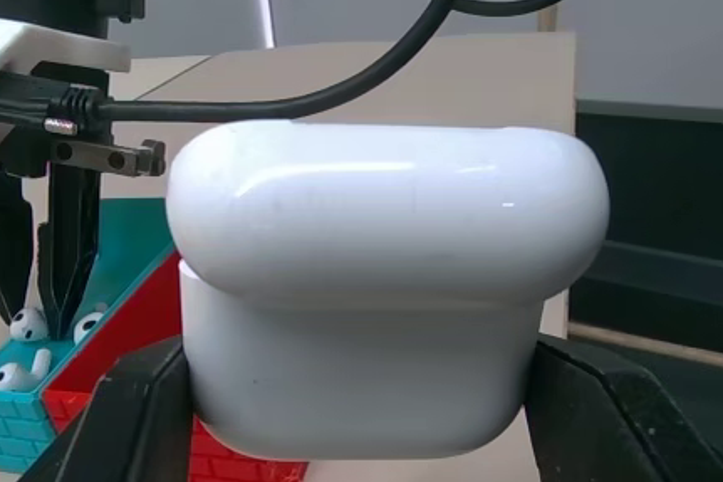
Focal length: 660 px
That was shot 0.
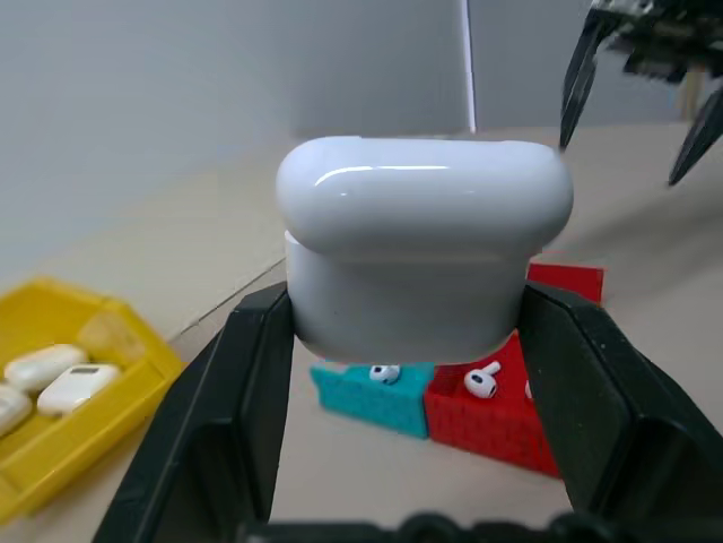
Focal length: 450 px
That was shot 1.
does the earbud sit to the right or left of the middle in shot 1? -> right
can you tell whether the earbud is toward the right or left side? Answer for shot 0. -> left
